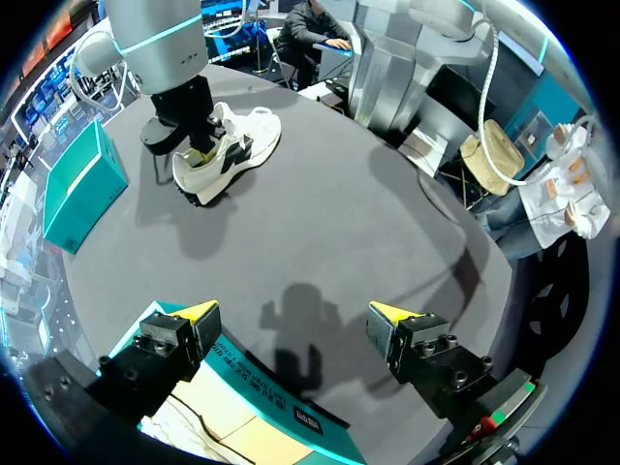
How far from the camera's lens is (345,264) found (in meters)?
0.376

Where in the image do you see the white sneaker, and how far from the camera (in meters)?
(231, 149), 0.364 meters

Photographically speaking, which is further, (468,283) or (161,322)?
(468,283)

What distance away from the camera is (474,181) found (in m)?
1.290

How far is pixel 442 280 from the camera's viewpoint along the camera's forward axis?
0.374 m

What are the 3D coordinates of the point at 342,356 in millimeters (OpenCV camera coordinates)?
(69, 221, 310)

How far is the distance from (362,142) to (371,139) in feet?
0.127

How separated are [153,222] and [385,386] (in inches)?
23.44

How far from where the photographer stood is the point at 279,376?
0.289m

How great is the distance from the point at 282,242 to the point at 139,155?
21.05 inches

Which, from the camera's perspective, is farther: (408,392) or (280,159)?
(280,159)

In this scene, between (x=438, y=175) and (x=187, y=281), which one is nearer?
(x=187, y=281)

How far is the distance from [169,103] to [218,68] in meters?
0.825

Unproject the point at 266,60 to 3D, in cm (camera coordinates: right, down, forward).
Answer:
(-49.1, -229.3, 199.6)

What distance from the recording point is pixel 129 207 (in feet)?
1.256

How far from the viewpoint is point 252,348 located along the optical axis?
305mm

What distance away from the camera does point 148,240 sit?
358 millimetres

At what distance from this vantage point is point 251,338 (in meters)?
0.312
